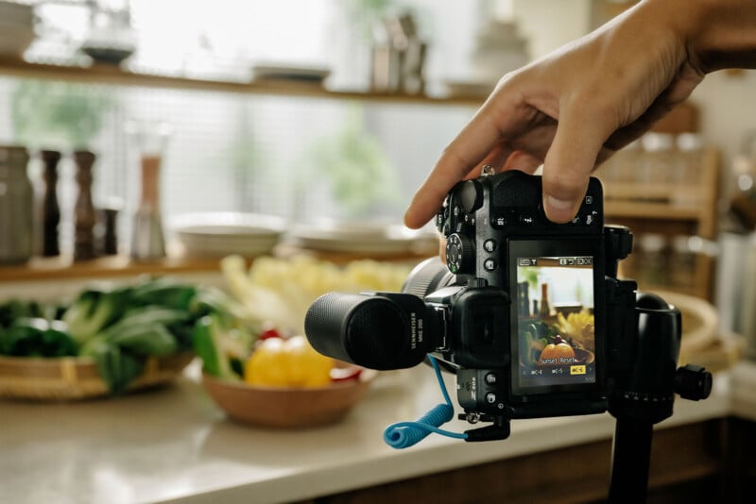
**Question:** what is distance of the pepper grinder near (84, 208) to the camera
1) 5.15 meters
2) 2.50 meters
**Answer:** 2)

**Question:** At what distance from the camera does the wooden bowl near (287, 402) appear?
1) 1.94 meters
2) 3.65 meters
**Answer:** 1)

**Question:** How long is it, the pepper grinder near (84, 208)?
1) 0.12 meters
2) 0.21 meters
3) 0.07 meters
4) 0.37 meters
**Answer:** 2)

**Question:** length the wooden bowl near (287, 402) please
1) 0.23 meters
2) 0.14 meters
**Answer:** 1)

